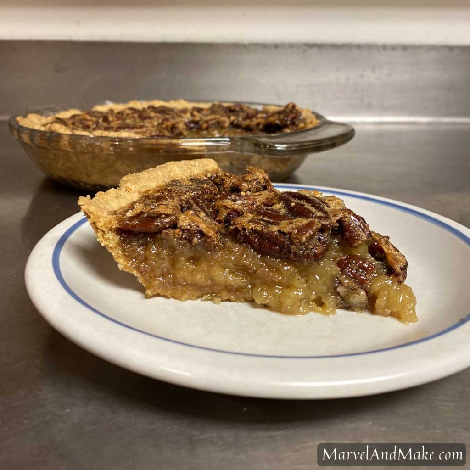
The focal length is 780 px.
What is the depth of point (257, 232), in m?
0.39
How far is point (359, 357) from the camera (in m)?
0.32
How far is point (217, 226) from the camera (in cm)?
39.3
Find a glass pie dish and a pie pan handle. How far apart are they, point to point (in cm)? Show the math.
Glass pie dish: pixel (154, 152), depth ~ 50.2 cm
Pie pan handle: pixel (302, 140), depth ~ 52.2 cm
Difference across the image ~ 9.8 cm
Depth difference = 52.2 - 50.2 = 2.0 cm
Total distance = sqrt(difference across the image**2 + depth difference**2) = sqrt(9.8**2 + 2.0**2) = 10.0 cm
